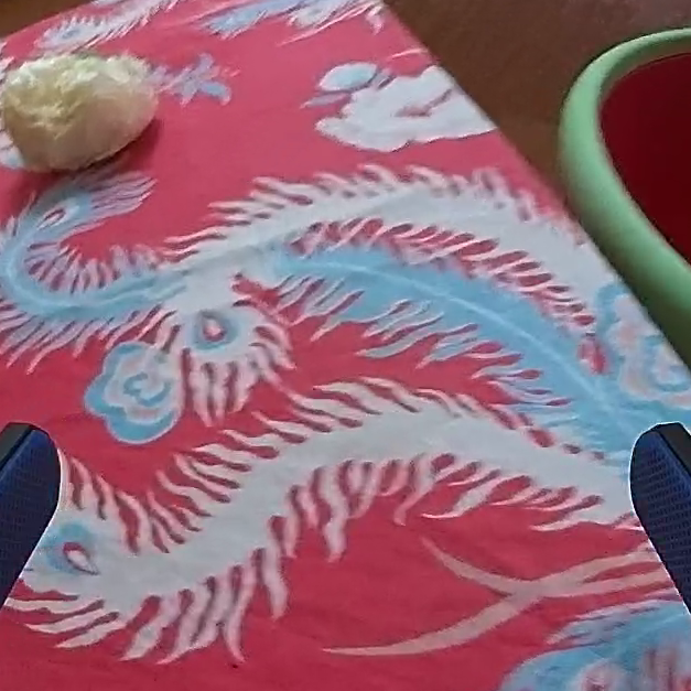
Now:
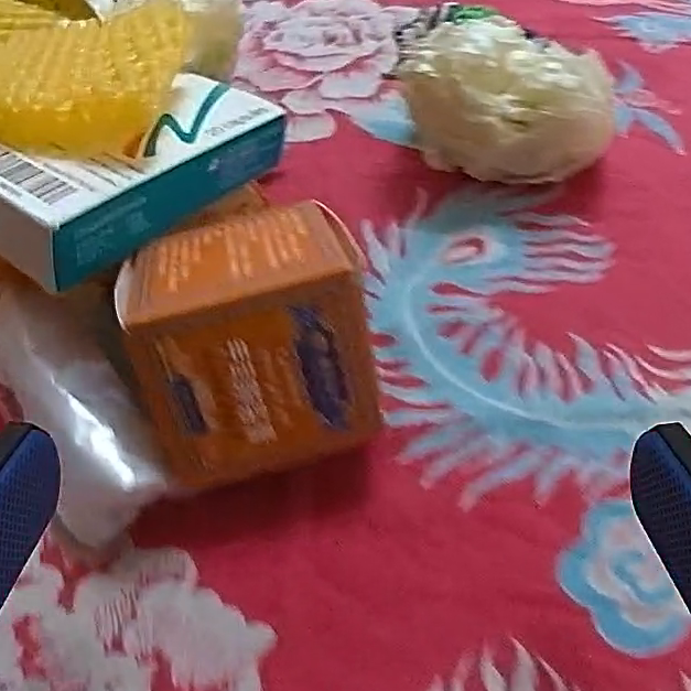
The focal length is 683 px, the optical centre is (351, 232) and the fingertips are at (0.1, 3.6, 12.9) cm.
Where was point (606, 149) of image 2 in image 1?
[154, 117]
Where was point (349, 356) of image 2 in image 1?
out of view
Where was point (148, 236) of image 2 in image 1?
out of view
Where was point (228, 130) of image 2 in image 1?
out of view
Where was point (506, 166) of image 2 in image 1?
[74, 154]
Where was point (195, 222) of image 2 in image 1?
out of view
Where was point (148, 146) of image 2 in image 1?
out of view
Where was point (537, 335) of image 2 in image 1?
[88, 254]
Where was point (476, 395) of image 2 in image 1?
[43, 302]
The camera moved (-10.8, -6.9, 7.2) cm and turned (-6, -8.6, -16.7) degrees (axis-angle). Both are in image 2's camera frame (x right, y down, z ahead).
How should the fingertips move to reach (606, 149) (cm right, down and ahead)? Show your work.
Match in image 1: (154, 117)
Lens distortion: too large to triangulate
Depth by eye ≈ 20.9 cm
Right of the camera ≈ 8.3 cm
Down from the camera ≈ -2.7 cm
Offset = (right, down, depth) − fingertips = (8.3, -2.7, 20.9) − (0.1, 3.6, 12.9) = (8.2, -6.3, 8.0) cm
Between the fingers? no
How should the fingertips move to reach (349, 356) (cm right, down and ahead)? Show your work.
Match in image 1: out of view, so can't triangulate
Depth by eye ≈ 13.7 cm
Right of the camera = (x − centre x) × depth ÷ focal length = (349 − 351) × 13.7 ÷ 683 = 0.0 cm
Down from the camera = (y − centre y) × depth ÷ focal length = (356 − 232) × 13.7 ÷ 683 = 2.5 cm
Offset = (right, down, depth) − fingertips = (0.0, 2.5, 13.7) − (0.1, 3.6, 12.9) = (-0.1, -1.1, 0.8) cm
Between the fingers? maybe
